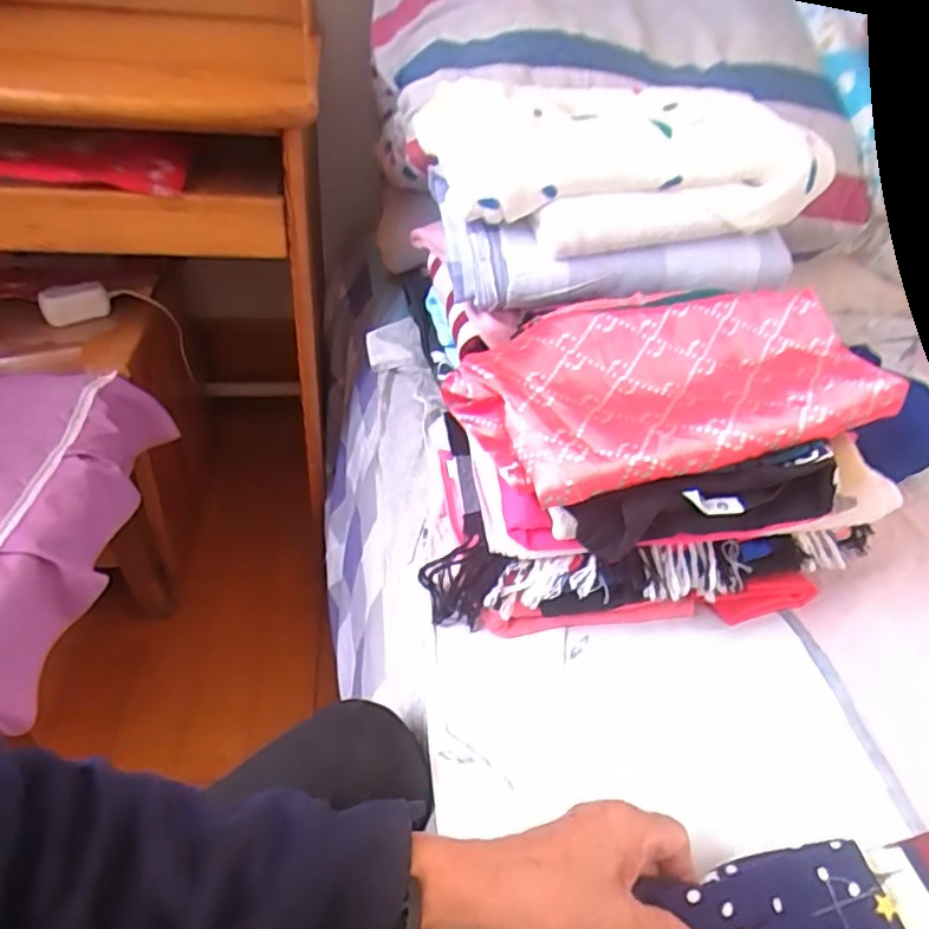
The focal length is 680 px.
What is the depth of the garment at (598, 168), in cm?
66.8
